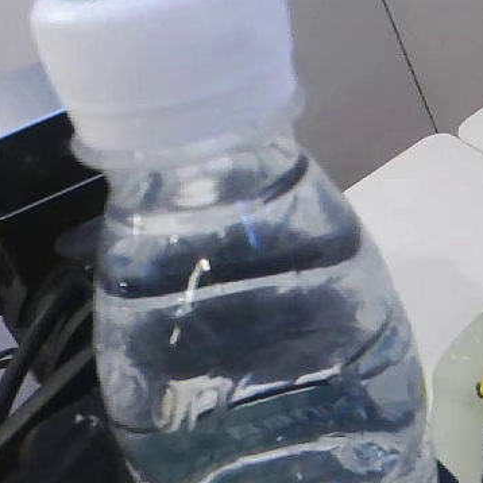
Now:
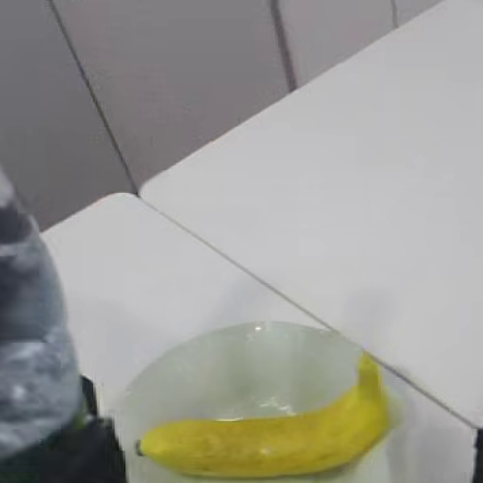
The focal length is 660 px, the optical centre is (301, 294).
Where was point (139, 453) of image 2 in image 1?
[480, 395]
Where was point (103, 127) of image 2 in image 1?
[410, 74]
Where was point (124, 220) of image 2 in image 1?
[445, 163]
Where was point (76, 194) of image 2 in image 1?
[382, 145]
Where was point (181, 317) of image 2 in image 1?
out of view
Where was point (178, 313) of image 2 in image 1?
out of view
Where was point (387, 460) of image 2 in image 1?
out of view
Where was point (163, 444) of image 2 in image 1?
out of view
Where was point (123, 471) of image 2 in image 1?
on the gripper
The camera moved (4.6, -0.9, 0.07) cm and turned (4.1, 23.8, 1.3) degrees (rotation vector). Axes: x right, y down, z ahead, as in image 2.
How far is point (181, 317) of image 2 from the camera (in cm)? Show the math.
Match in image 1: out of view, so can't triangulate
Estimated depth ≈ 64.2 cm
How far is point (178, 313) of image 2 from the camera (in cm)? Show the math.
Match in image 1: out of view, so can't triangulate
Estimated depth ≈ 64.6 cm
